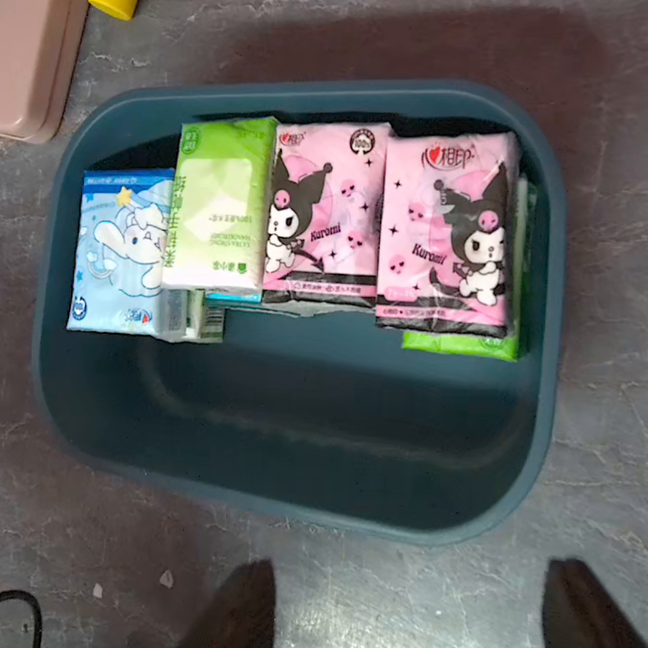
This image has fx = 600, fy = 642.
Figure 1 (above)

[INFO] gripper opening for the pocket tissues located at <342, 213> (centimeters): 4.9
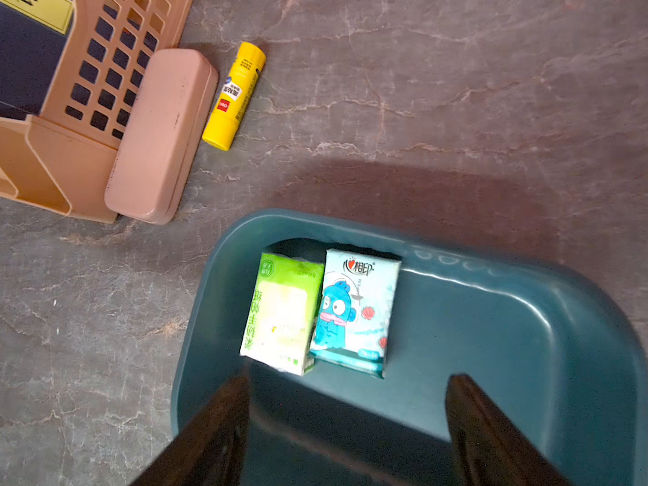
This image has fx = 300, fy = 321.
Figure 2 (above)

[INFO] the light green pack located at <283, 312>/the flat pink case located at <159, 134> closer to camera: light green pack
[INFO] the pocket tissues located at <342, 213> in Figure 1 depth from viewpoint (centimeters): 25.0
